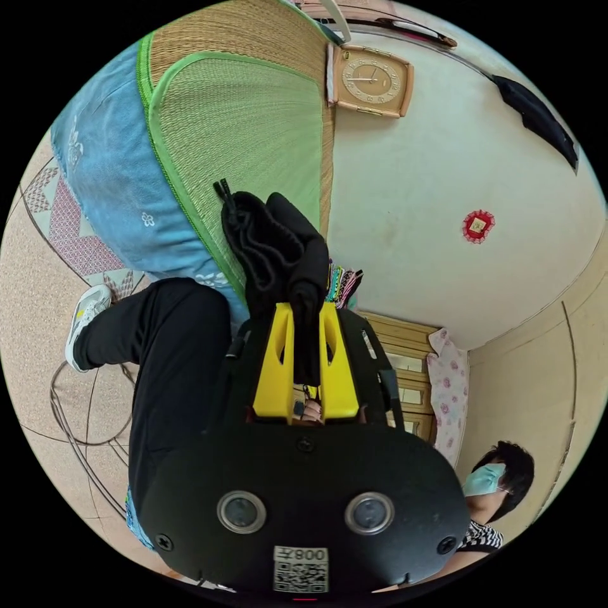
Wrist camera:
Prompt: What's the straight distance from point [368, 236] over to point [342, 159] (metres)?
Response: Around 0.587 metres.

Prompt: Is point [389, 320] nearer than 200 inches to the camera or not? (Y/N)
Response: Y

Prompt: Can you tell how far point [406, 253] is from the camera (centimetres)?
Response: That's 123.6 centimetres.

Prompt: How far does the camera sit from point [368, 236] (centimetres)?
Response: About 122.4 centimetres from the camera.

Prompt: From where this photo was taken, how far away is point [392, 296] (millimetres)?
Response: Maybe 1732 millimetres.

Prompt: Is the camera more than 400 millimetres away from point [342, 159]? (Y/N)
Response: Y

